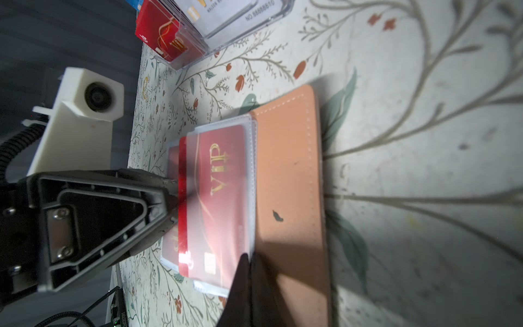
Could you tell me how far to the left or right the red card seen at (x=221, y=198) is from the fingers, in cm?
Close to 1.7 cm left.
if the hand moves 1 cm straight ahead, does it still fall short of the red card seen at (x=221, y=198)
yes
